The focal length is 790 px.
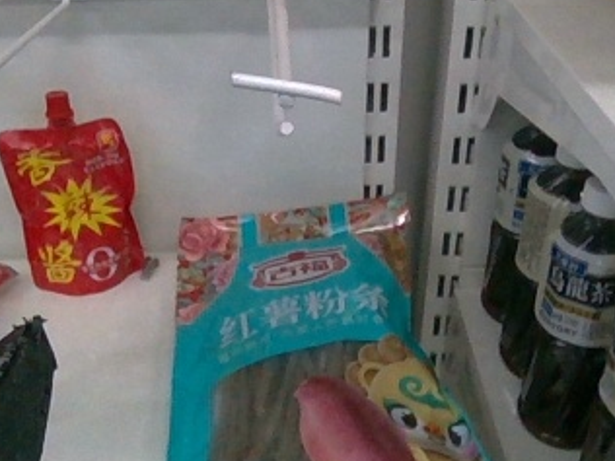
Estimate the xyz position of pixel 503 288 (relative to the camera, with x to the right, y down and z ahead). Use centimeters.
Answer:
(16.6, 4.9, 67.2)

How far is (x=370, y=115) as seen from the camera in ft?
2.16

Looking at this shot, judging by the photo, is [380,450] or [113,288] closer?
[380,450]

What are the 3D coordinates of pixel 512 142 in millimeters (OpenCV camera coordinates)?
(165, -71, 628)

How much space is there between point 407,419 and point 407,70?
0.30 metres

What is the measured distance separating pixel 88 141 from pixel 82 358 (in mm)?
164

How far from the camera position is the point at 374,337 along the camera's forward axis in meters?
0.53

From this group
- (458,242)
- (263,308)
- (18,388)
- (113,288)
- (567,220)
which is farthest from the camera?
(458,242)

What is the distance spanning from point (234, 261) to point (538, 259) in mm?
240

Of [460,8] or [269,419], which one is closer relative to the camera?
[269,419]

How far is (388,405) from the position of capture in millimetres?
486

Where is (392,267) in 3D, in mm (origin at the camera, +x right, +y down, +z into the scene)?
(66, 29, 619)

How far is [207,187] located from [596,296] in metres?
0.33

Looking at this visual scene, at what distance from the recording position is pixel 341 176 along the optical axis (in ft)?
2.24

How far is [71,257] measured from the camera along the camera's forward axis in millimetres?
634

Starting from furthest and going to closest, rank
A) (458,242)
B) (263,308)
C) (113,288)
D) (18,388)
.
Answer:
1. (458,242)
2. (113,288)
3. (263,308)
4. (18,388)

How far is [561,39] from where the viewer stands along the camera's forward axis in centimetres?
47.2

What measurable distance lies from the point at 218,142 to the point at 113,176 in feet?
0.30

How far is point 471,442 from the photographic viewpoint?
0.48 meters

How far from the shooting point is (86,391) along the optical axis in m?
0.56

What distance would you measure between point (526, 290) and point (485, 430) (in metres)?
0.12

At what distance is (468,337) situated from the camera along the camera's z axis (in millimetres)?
699

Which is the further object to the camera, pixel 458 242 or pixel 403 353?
pixel 458 242
